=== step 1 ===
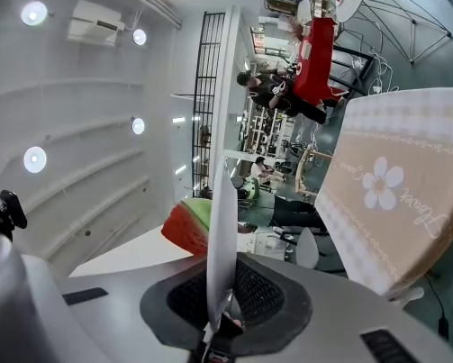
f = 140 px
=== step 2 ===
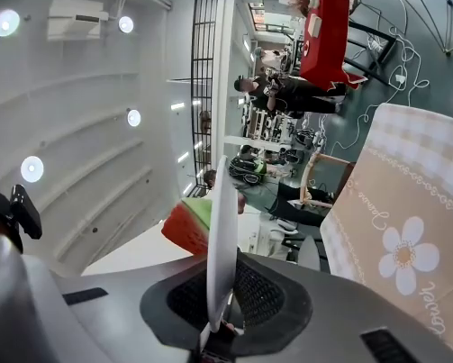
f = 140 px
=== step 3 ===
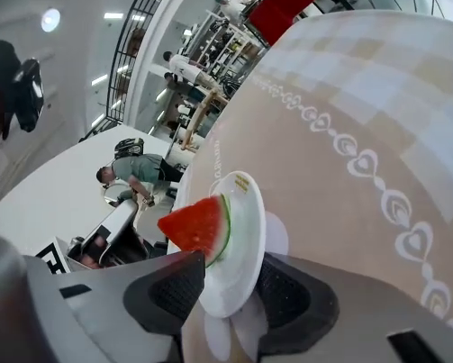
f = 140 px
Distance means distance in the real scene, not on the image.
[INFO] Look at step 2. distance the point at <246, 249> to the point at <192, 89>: 512 cm
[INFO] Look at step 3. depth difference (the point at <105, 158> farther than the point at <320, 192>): 207 cm
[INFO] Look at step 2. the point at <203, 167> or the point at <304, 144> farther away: the point at <203, 167>
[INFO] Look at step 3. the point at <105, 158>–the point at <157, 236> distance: 225 cm
